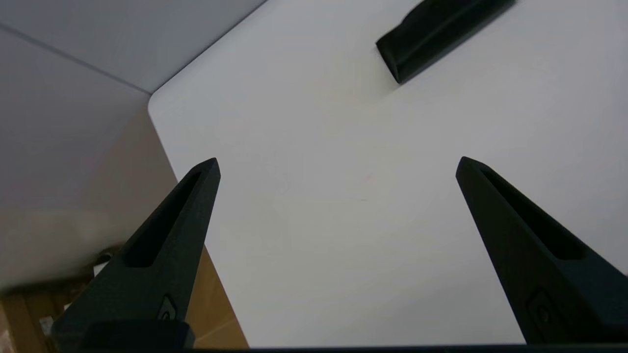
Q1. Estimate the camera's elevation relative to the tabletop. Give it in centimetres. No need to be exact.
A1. The camera is at 43cm.

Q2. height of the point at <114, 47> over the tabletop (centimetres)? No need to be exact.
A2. Its height is 12cm.

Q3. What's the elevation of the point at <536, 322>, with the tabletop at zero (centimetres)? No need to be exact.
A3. It's 33cm up.

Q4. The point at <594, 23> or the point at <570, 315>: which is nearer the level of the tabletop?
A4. It's the point at <594, 23>.

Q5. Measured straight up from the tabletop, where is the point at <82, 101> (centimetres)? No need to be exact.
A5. Its height is 10cm.

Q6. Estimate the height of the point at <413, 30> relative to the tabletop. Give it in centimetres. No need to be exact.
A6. Its height is 4cm.

